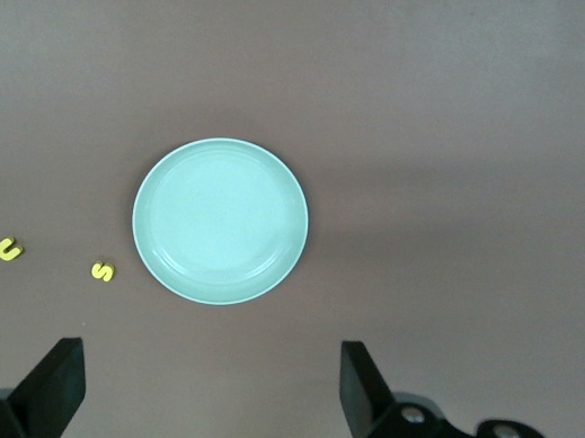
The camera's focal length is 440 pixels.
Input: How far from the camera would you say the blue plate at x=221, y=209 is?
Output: 0.511 meters
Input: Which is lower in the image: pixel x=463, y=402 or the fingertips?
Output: pixel x=463, y=402
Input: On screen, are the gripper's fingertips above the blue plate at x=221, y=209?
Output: no
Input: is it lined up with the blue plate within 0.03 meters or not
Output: yes
